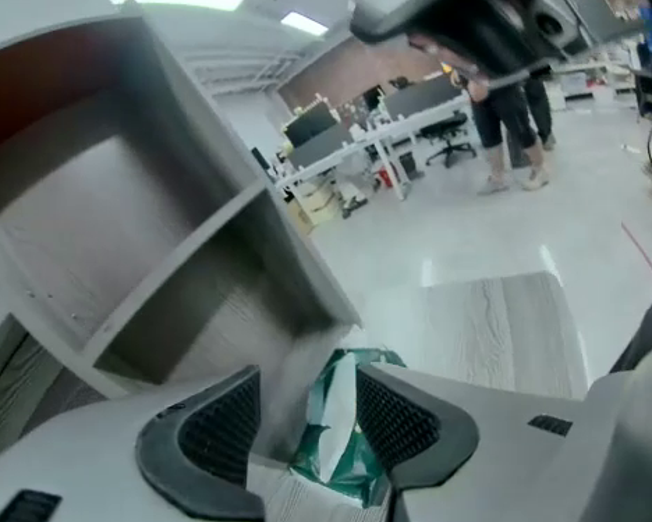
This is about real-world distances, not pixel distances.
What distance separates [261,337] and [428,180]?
2571 millimetres

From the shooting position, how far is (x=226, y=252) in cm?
31.6

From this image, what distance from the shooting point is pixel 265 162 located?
2635 mm

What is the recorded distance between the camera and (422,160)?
270.8 centimetres

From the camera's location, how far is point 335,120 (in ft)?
6.193

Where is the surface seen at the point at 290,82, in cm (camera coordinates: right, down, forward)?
(-65.8, -379.6, 364.3)

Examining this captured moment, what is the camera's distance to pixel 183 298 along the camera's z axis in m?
0.253

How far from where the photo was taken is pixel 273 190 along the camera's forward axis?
24.8cm

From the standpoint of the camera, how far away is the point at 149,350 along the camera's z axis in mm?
202

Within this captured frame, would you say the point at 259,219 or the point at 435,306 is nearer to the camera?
the point at 259,219

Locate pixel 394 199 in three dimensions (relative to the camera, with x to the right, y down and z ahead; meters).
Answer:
(0.796, -0.700, 2.341)

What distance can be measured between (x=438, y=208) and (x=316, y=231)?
1.469 m

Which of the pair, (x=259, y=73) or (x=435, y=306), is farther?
(x=259, y=73)

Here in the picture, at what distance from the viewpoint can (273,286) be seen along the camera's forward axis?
1.239ft

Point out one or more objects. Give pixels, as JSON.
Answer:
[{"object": "pack", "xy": [340, 436]}]

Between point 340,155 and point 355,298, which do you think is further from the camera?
point 340,155

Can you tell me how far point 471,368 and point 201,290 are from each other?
1.253 ft

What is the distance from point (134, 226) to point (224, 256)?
14.1 centimetres
